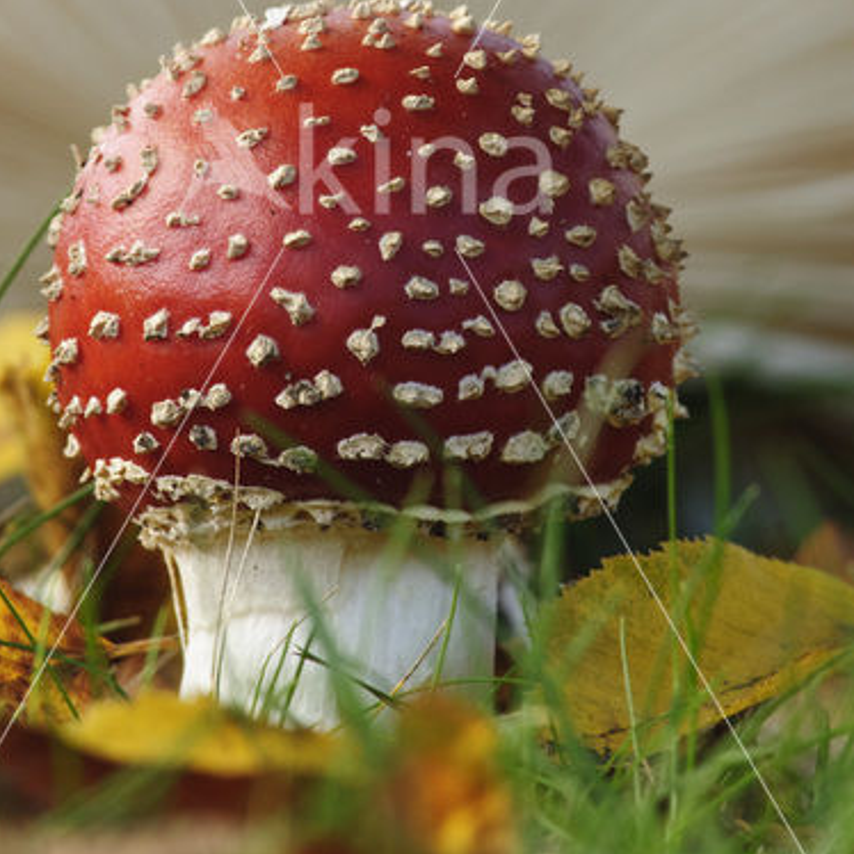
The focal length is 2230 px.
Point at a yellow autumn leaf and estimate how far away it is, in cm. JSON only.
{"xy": [195, 738], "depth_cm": 20.8}
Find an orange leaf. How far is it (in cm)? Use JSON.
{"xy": [453, 784], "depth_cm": 18.7}
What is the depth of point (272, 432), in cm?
30.7
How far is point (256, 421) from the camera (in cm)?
30.6
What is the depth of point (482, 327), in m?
0.312
